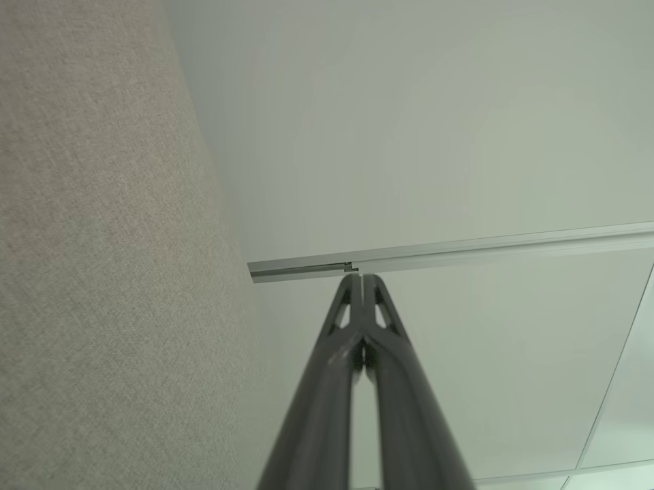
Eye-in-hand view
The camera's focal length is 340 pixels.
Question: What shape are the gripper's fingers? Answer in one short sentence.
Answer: They are long and narrow, tapering toward the tips.

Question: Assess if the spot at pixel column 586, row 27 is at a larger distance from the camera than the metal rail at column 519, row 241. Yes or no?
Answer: No.

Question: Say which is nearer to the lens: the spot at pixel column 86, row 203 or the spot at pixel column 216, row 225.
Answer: The spot at pixel column 86, row 203.

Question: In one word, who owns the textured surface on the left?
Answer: Unknown

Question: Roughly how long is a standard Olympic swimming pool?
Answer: 50 metres

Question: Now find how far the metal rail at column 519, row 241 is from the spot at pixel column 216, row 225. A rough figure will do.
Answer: 50 cm.

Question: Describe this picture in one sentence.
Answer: A dark gripper points toward pale, smooth panels divided by a light strip, with a beige-grey textured surface along the left side.

